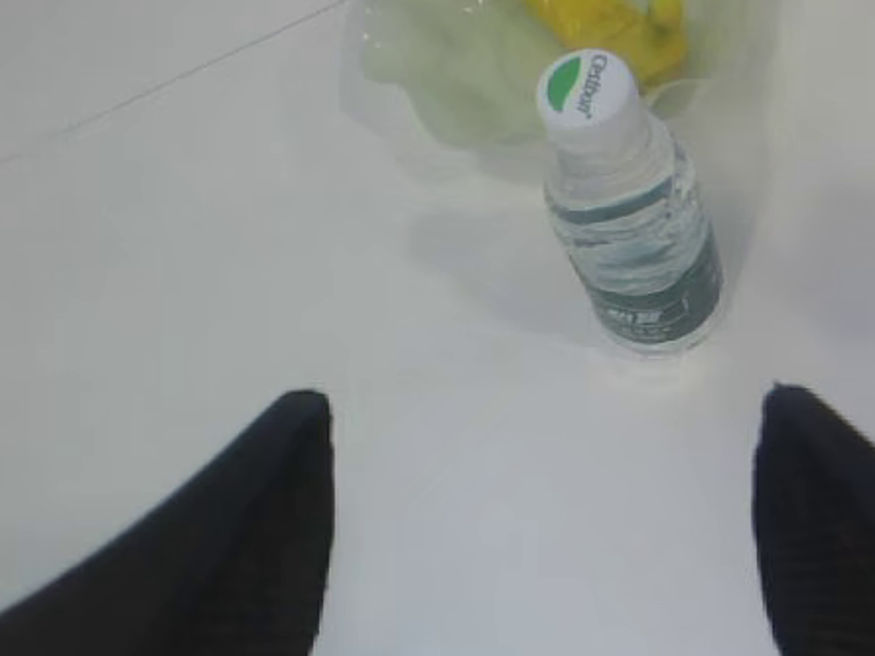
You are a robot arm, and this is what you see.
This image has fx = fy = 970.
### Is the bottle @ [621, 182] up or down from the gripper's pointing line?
Down.

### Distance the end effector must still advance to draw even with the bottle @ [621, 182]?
0.206 meters.

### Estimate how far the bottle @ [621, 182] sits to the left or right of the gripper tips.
Right 0.029 meters.

